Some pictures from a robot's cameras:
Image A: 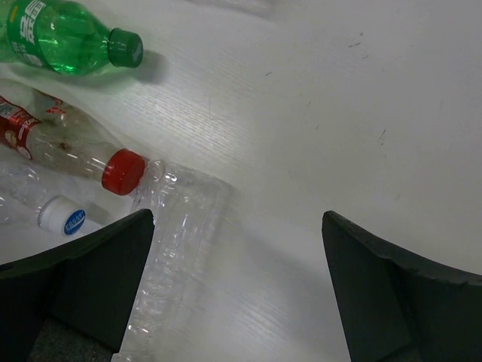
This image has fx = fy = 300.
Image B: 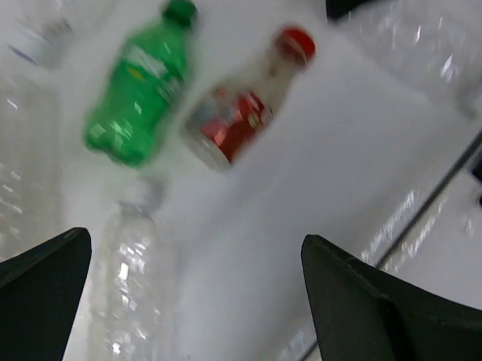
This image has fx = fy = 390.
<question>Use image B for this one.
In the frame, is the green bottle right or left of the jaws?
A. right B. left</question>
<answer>B</answer>
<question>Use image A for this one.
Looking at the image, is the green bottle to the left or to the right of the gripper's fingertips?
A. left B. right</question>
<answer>A</answer>
